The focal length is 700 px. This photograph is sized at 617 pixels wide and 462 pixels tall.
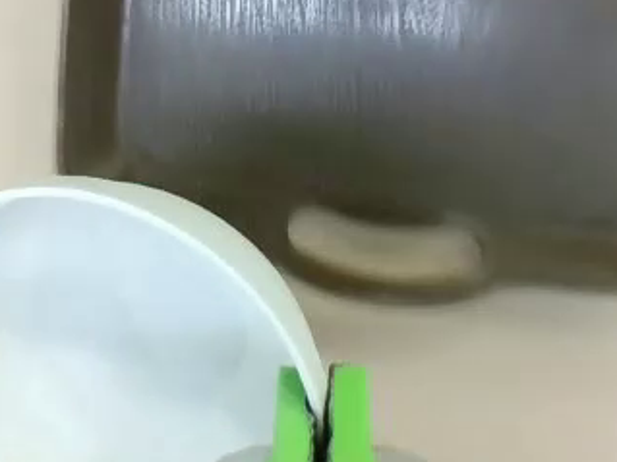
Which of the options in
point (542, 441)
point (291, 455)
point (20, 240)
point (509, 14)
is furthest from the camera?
point (542, 441)

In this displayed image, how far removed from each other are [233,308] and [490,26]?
0.181m

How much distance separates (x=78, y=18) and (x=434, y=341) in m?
0.216

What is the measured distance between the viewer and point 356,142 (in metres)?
0.300

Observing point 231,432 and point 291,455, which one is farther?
point 231,432

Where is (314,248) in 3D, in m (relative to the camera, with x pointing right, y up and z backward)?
(0.002, -0.007, -0.298)

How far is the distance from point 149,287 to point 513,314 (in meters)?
0.204

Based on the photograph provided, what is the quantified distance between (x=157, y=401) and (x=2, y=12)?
0.674 ft

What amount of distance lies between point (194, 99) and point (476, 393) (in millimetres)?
195

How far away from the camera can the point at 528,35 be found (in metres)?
0.281

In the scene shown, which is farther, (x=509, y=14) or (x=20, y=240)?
(x=509, y=14)

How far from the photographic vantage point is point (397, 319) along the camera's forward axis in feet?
1.065

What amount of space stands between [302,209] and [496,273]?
8.9cm

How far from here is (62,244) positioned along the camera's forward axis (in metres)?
0.168

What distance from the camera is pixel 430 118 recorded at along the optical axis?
0.967 feet

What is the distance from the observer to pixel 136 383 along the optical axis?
0.618 ft

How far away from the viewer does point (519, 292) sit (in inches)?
12.48

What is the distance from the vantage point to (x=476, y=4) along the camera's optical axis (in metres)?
0.279

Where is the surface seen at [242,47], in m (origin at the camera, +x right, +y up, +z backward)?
(-0.028, 0.078, -0.290)

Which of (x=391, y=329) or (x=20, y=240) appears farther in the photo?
(x=391, y=329)

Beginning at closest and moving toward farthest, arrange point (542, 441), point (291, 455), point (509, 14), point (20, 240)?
point (291, 455) → point (20, 240) → point (509, 14) → point (542, 441)

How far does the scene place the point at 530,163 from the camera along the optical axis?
298 mm

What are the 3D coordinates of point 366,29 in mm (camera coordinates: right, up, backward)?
(24, 84, -285)
